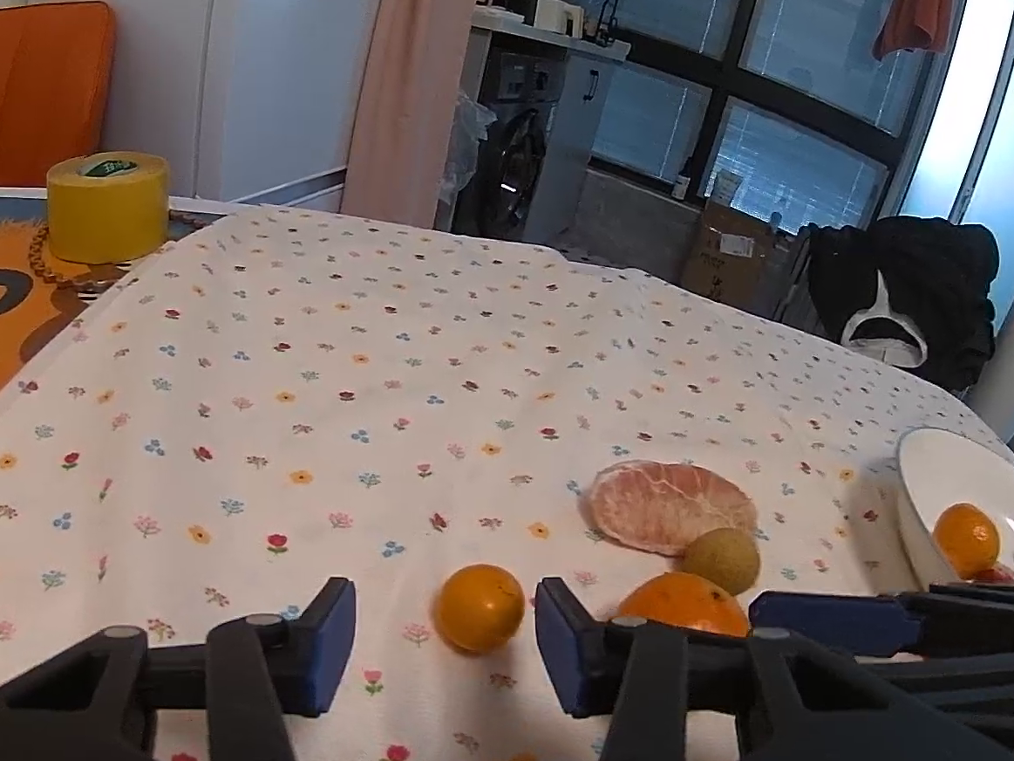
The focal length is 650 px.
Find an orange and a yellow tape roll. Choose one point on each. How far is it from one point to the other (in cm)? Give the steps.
Orange: pixel (477, 613), depth ≈ 17.5 cm
Yellow tape roll: pixel (108, 203), depth ≈ 31.9 cm
Difference across the image ≈ 27.3 cm
Depth difference = 31.9 - 17.5 = 14.4 cm
Distance = √(difference across the image² + depth difference²) = √(27.3² + 14.4²) = 30.9 cm
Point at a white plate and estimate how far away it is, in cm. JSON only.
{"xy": [946, 471], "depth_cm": 29.1}
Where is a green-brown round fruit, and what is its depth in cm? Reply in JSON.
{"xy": [724, 558], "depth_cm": 21.0}
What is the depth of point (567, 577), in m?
0.213
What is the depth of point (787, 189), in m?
2.334
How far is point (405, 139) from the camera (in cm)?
108.9
